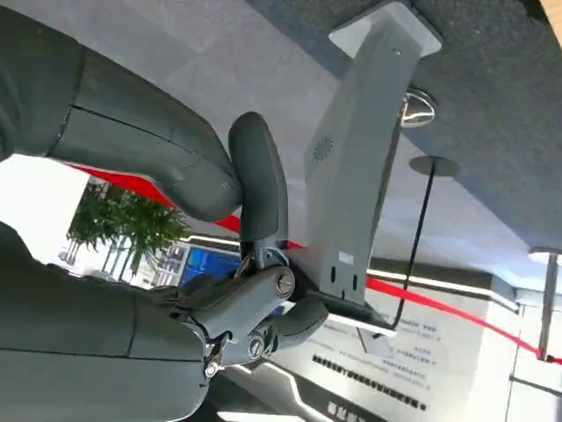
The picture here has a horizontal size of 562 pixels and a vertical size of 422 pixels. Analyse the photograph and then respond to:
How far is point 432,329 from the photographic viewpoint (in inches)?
201.41

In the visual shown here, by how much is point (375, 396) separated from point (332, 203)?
4.92m

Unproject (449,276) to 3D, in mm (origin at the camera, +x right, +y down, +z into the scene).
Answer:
(2220, 872, 5251)

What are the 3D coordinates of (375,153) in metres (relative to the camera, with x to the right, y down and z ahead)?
(0.317, -0.196, 1.330)

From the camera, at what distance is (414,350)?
16.902 ft

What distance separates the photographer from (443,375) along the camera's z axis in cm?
484.3

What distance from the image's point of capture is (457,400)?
15.318ft

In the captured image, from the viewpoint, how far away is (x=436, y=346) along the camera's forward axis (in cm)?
500.3

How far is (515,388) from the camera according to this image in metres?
5.29

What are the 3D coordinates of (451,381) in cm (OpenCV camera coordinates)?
(206.0, 206.8, 477.3)

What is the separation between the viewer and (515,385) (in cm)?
530.5

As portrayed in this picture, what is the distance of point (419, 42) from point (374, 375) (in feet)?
16.21

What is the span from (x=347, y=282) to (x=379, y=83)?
679 mm

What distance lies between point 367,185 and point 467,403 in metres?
4.44

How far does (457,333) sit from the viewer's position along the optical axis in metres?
4.92

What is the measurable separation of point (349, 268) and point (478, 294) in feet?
14.62

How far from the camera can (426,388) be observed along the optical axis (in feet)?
16.10

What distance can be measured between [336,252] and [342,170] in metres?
0.26
